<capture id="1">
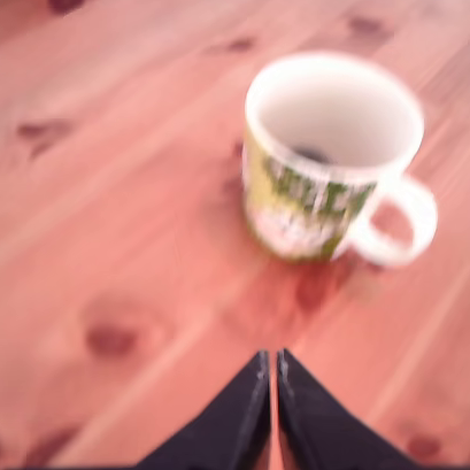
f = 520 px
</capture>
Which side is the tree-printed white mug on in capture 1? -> right
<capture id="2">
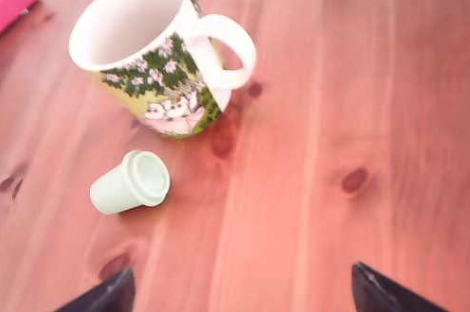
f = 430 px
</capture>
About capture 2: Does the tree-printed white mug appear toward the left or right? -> left
